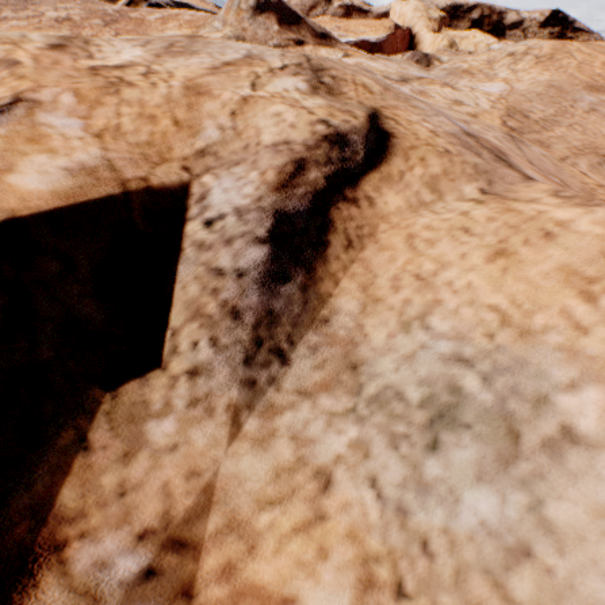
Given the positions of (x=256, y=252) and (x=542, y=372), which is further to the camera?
(x=256, y=252)

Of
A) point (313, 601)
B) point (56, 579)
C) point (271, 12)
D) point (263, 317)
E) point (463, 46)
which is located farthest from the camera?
point (463, 46)

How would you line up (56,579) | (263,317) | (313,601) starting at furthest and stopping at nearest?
1. (263,317)
2. (313,601)
3. (56,579)

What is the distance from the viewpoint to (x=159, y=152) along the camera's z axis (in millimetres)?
4922

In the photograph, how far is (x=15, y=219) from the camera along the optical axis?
12.0 ft

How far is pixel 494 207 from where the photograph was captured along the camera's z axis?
4555 millimetres

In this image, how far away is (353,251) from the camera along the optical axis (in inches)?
181

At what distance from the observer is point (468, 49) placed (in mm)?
39643

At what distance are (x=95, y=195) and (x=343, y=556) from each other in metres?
3.71

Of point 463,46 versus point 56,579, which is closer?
point 56,579

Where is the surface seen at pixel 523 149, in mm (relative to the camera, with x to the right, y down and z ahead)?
(4047, -2810, 7552)

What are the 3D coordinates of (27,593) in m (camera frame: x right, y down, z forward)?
(-1.59, 1.67, 2.77)

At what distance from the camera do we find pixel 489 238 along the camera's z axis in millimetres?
4177

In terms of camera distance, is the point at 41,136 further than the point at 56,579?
Yes

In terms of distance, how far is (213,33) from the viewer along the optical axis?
63.5 ft

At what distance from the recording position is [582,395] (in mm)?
3178

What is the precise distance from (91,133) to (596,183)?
8.06 metres

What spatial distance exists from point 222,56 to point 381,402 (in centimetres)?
585

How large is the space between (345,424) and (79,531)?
2.04 meters

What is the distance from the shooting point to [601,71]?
37.0ft

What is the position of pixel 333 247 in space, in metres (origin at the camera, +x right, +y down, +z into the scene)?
(0.33, -0.60, 4.51)

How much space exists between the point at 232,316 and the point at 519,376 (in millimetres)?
2492

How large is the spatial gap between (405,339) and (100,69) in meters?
5.49
